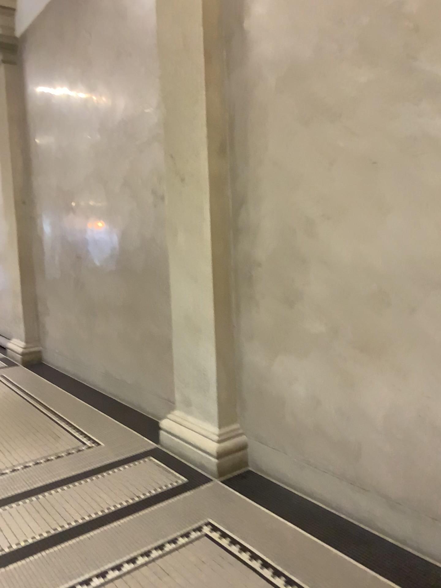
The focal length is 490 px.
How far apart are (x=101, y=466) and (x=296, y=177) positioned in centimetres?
239

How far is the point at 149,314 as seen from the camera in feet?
14.0

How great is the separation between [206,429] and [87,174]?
2969 mm

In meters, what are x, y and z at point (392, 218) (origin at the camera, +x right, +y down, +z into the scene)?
(0.81, -0.35, 2.33)

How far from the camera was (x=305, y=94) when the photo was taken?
2670 mm

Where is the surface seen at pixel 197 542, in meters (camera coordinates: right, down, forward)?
(-0.12, 1.30, 2.54)

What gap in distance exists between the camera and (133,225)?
14.2ft

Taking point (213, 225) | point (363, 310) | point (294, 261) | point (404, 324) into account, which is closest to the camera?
point (404, 324)

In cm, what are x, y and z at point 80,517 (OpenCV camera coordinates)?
(-81, 130, 283)

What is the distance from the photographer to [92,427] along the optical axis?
4.22 m

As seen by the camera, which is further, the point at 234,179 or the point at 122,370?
the point at 122,370

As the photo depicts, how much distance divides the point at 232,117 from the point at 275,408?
190 centimetres

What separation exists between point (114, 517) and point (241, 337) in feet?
4.39

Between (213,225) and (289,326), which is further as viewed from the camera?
(213,225)

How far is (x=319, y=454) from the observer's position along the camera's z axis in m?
2.85

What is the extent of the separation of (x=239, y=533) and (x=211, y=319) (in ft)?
4.21

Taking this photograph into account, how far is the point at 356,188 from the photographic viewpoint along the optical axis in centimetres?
247

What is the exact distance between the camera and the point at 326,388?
2.76 m

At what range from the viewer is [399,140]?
2.26 m

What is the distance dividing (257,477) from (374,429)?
1032 mm

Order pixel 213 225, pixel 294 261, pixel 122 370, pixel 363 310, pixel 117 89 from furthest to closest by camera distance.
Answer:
pixel 122 370 → pixel 117 89 → pixel 213 225 → pixel 294 261 → pixel 363 310

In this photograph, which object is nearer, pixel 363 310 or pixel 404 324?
pixel 404 324

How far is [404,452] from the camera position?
7.86 feet
